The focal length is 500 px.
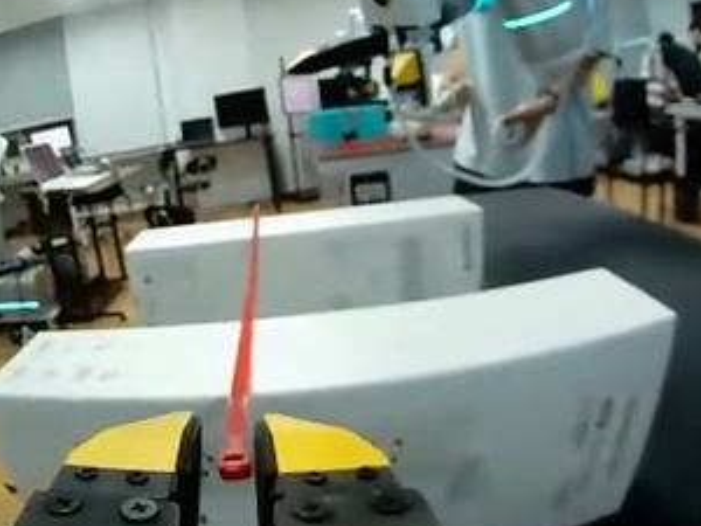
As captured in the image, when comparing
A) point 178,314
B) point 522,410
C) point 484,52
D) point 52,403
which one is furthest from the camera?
point 484,52

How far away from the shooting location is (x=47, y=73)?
4283 millimetres

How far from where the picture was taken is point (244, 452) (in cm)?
10.5

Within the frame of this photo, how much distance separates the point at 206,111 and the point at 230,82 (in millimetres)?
375

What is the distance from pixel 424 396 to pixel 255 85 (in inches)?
194.01

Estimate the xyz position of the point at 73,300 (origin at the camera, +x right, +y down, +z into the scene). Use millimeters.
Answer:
(-1498, 240, 2417)

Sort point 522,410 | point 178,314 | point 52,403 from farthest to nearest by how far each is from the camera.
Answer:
point 178,314, point 522,410, point 52,403

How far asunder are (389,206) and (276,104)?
4.645m

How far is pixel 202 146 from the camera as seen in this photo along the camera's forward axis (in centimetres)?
436.3

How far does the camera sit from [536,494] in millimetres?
187

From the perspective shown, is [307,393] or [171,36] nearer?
[307,393]

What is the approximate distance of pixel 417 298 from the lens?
1.285ft

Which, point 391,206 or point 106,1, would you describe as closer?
point 391,206

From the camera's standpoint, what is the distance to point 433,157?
1894 mm

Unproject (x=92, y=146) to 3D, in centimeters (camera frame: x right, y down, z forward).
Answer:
(-270.1, -121.8, 461.7)

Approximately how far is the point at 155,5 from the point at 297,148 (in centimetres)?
212.2

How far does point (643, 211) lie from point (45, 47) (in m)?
5.633

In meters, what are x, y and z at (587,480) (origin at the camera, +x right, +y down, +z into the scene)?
(0.111, 0.098, 0.190)

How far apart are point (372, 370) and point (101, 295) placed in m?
2.930

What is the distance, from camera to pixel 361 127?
2.104 metres

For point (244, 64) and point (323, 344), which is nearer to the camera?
point (323, 344)

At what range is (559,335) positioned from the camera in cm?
17.3

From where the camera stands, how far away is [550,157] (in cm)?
100.3
